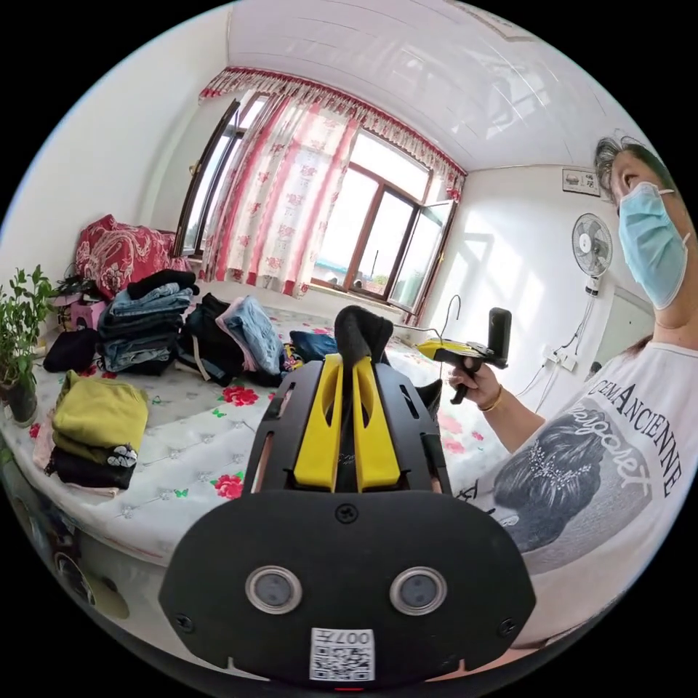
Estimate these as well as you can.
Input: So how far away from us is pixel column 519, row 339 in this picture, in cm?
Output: 157 cm
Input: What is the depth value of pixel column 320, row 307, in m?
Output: 2.34 m
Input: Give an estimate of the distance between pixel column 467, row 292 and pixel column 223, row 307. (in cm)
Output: 239 cm
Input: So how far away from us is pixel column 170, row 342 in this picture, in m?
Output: 0.65 m
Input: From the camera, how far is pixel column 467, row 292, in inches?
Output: 83 in
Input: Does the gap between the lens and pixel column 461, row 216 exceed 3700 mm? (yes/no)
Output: no
